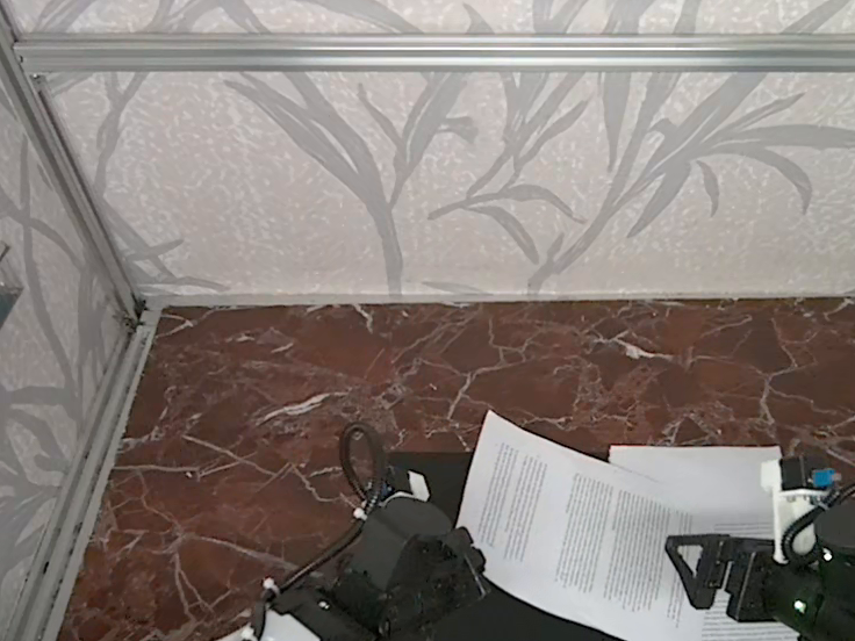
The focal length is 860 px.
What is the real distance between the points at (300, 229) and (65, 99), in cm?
31.9
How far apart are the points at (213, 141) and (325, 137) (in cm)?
14.1
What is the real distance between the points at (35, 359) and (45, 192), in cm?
21.0
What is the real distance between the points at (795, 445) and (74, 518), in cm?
89.8
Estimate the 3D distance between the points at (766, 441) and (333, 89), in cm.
69.1
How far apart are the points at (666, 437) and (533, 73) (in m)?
0.477
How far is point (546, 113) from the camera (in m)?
1.054
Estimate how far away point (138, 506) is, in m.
1.026
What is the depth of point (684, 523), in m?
0.999
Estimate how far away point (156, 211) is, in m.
1.156
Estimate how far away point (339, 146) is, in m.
1.078
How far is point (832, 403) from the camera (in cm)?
112.6
